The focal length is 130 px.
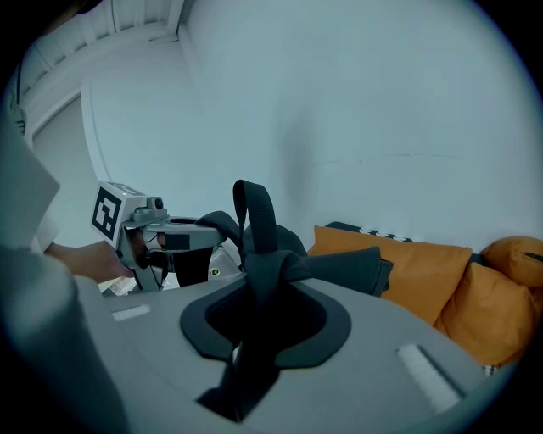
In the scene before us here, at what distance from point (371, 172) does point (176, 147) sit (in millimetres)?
1225

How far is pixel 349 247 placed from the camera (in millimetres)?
398

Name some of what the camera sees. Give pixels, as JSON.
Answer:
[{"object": "orange back cushion", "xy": [408, 272]}]

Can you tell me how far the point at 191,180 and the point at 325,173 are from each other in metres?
0.970

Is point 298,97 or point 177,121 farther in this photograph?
point 177,121

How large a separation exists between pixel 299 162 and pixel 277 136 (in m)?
0.170

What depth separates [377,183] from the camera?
357mm

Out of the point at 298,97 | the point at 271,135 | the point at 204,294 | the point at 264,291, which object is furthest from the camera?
the point at 271,135

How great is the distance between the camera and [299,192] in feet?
2.195

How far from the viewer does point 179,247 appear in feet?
0.410

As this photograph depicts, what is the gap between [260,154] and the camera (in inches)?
29.20

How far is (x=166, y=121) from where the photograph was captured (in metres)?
0.695

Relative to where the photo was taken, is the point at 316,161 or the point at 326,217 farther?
the point at 326,217

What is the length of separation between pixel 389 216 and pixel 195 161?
1246mm

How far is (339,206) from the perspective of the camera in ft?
1.732

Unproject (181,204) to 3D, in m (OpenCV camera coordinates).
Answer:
(-0.729, -0.084, 0.901)

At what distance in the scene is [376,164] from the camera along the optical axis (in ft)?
1.091

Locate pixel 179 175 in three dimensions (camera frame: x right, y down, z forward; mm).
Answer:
(-726, -315, 853)
